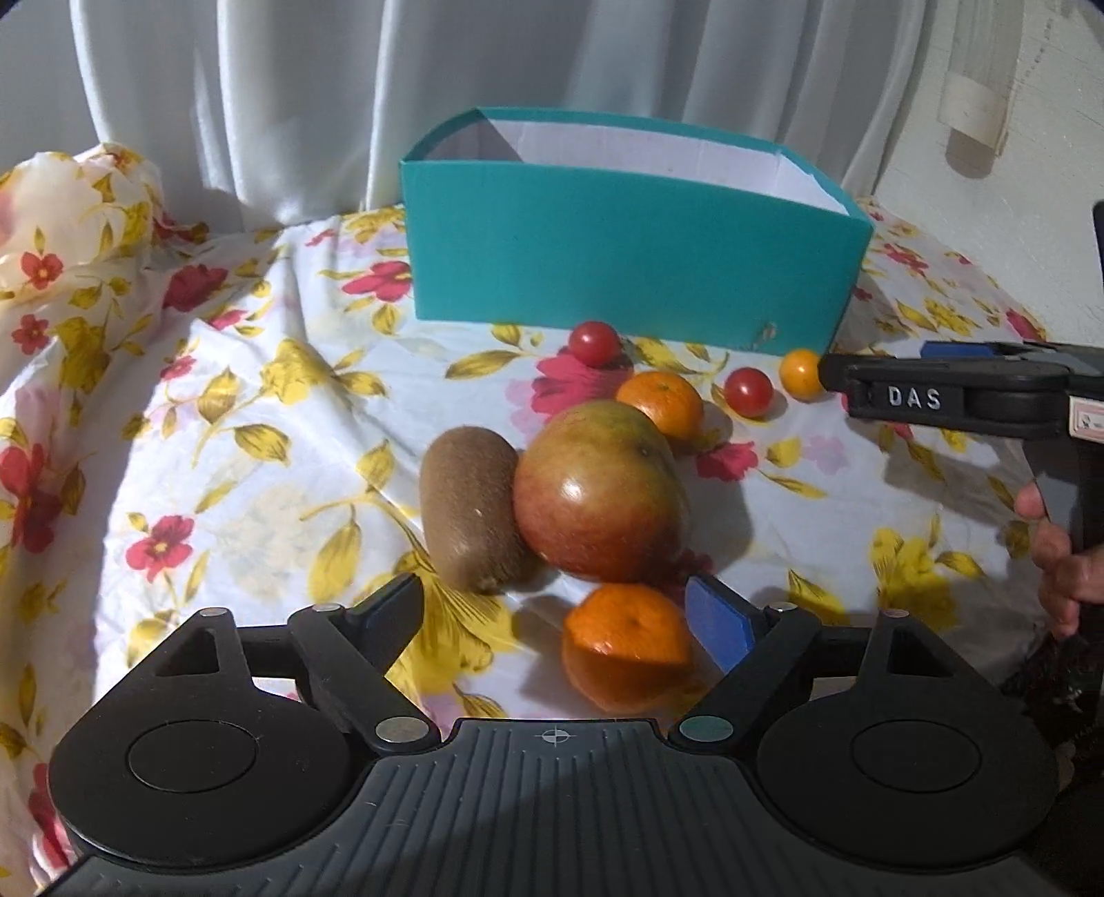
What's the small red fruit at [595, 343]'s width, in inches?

1.1 inches

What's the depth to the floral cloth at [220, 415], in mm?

262 millimetres

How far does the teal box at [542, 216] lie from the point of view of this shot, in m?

0.268 metres

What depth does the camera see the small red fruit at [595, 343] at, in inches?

11.3 inches

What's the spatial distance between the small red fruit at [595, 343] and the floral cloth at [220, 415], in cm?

22.7 centimetres

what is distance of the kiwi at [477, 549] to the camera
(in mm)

178 millimetres

